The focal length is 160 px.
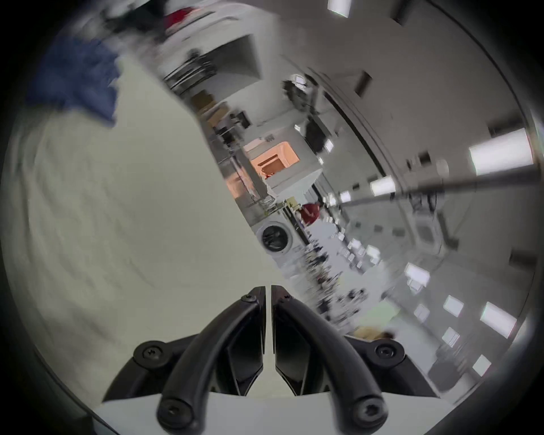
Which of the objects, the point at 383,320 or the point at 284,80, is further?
the point at 284,80

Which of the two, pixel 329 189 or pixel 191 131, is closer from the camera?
pixel 191 131

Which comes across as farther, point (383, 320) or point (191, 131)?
point (383, 320)

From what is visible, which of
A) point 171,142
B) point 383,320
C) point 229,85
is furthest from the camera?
point 229,85

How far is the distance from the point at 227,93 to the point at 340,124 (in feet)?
17.920

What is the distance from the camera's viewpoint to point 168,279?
255 mm

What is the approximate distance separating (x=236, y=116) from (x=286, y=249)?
5.483m

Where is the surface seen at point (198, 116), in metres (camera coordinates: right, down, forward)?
(-2.179, -2.977, 3.814)

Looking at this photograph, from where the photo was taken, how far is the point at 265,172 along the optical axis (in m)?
7.329

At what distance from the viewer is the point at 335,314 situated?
423.5cm

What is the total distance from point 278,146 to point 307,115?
6.494 ft

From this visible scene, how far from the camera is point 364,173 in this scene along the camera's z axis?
7.261 metres

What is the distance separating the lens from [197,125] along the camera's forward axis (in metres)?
0.988

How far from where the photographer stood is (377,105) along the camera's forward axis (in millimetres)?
3831

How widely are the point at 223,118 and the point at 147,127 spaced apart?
19.301ft

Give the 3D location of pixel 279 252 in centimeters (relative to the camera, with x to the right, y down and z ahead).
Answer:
(9.9, 45.6, 207.0)

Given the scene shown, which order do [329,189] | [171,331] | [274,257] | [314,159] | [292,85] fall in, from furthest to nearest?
[329,189], [314,159], [292,85], [274,257], [171,331]

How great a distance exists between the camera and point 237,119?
516.8cm

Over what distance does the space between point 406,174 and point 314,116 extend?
13.235ft

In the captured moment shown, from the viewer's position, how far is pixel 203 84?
421.9 centimetres

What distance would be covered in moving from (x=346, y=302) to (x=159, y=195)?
5236 millimetres

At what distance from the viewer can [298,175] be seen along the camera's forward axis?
6.848m

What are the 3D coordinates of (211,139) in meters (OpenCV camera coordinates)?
(-1.756, -2.270, 4.098)
